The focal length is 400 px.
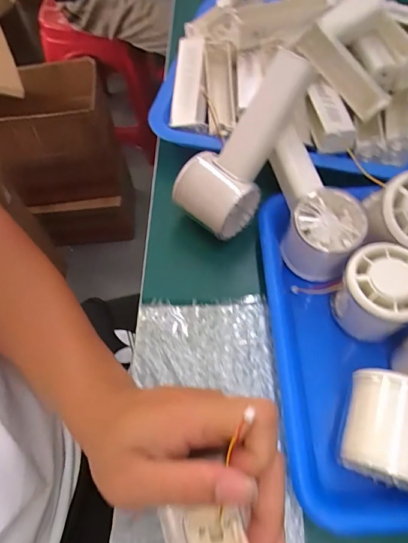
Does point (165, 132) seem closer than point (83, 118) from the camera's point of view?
Yes

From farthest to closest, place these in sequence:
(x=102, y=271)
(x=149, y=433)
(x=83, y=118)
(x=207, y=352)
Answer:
(x=102, y=271), (x=83, y=118), (x=207, y=352), (x=149, y=433)

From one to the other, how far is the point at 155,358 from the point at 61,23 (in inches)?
38.83

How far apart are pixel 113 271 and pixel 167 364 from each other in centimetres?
91.1

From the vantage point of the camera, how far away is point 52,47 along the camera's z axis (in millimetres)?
1051

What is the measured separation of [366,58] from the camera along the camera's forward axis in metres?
0.384

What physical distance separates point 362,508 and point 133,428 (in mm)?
152

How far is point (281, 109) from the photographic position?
331 millimetres

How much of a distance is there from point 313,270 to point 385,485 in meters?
0.158

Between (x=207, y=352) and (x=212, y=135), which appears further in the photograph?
(x=212, y=135)

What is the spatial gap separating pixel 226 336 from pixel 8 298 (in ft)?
0.560

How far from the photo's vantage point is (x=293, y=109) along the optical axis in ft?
1.106

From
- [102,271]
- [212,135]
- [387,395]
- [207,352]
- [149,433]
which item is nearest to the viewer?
[149,433]

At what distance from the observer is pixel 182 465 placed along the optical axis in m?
0.205

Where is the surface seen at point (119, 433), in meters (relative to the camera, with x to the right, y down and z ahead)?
(-0.046, 0.089, 0.222)

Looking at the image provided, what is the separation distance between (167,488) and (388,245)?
0.213 m

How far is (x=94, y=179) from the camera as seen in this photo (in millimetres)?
1001

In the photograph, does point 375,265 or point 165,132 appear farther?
point 165,132

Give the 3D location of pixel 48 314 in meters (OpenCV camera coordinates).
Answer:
(-0.121, 0.034, 0.315)

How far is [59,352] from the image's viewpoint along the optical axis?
0.301 meters

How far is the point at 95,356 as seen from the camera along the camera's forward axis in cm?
30.2

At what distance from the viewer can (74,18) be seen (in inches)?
37.11

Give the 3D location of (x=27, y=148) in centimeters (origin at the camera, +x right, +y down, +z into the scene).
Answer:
(-37.4, -26.0, 85.5)
